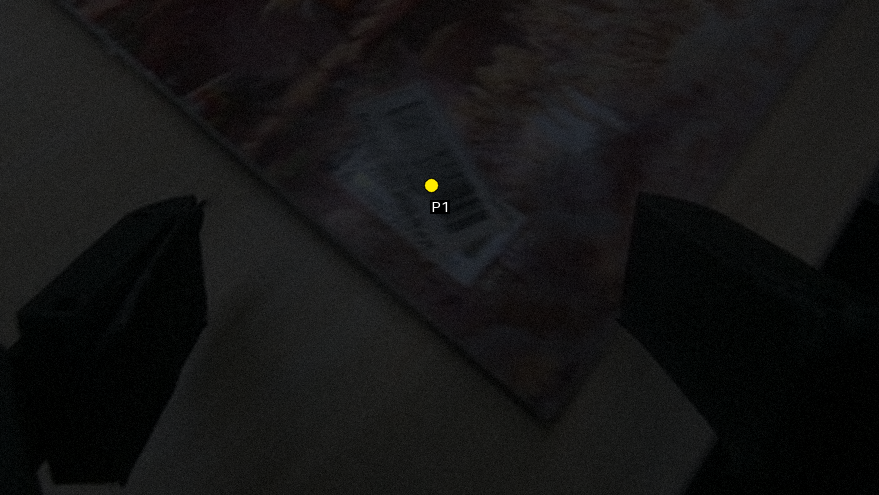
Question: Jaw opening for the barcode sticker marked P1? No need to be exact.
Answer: 19 mm

